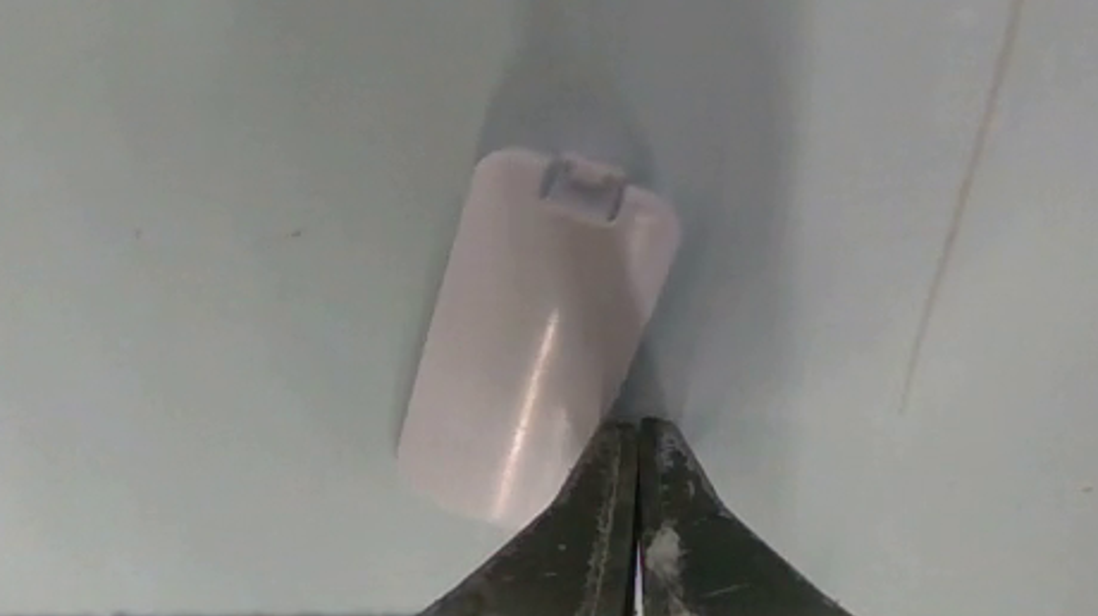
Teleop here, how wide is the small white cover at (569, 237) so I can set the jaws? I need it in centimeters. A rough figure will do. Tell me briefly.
Somewhere near 3 centimeters.
